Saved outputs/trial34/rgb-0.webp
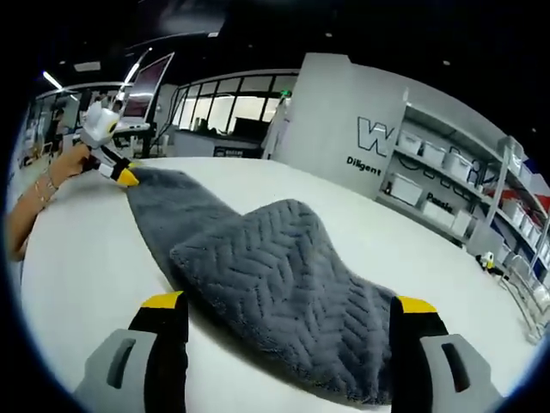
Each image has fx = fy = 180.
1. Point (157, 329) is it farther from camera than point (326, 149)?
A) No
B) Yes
A) No
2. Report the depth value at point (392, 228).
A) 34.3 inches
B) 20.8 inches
B) 20.8 inches
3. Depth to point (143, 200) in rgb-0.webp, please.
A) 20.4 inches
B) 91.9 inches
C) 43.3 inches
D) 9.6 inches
D) 9.6 inches
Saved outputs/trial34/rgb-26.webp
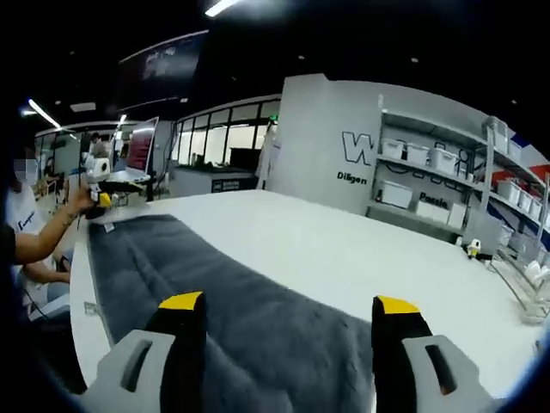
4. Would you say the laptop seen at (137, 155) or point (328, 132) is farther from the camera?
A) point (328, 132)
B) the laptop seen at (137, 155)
A) point (328, 132)
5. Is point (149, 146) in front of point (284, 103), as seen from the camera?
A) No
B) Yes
B) Yes
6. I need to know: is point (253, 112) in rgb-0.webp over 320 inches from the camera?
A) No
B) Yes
A) No
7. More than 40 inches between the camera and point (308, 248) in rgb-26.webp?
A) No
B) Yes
A) No
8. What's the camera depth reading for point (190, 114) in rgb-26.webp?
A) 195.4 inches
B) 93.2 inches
A) 195.4 inches
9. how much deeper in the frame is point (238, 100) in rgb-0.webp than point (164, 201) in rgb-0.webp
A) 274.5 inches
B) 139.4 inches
B) 139.4 inches
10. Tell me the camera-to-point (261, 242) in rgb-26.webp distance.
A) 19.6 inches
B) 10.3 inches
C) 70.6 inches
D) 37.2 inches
A) 19.6 inches
